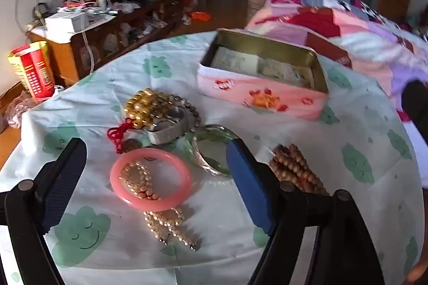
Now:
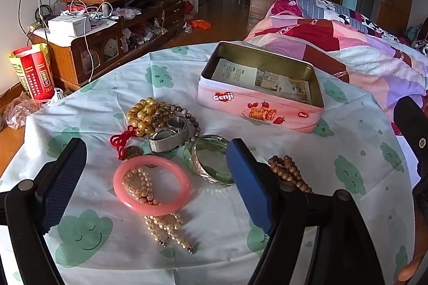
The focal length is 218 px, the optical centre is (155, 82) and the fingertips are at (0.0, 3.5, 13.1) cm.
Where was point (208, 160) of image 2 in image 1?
[210, 151]
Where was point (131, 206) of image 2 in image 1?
[130, 202]
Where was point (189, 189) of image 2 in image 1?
[190, 182]
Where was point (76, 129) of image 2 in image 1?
[73, 123]
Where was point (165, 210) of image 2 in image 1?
[165, 205]
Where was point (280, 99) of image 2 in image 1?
[283, 86]
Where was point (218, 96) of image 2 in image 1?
[218, 84]
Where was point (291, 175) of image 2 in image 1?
[297, 164]
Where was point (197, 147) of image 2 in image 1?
[197, 138]
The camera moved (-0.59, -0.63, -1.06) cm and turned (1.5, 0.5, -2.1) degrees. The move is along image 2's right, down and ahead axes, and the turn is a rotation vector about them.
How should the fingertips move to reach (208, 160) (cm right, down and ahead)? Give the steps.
In image 1: (210, 151)
Lens distortion: small
With the camera's turn undone = (210, 151) rotated by (-1.5, -0.5, 2.1) degrees = (206, 159)
Parallax in x = 206 - 208 = -2 px, too small to triangulate
Depth ≈ 24.2 cm
Right of the camera ≈ 6.3 cm
Down from the camera ≈ 9.1 cm
Offset = (right, down, depth) - fingertips = (6.3, 9.1, 24.2) - (0.0, 3.5, 13.1) = (6.3, 5.6, 11.1) cm
Between the fingers? no
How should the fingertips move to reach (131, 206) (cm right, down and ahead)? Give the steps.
In image 1: (130, 202)
Lens distortion: too large to triangulate
Depth ≈ 17.7 cm
Right of the camera ≈ -2.2 cm
Down from the camera ≈ 11.4 cm
Offset = (right, down, depth) - fingertips = (-2.2, 11.4, 17.7) - (0.0, 3.5, 13.1) = (-2.2, 7.9, 4.6) cm
Between the fingers? no
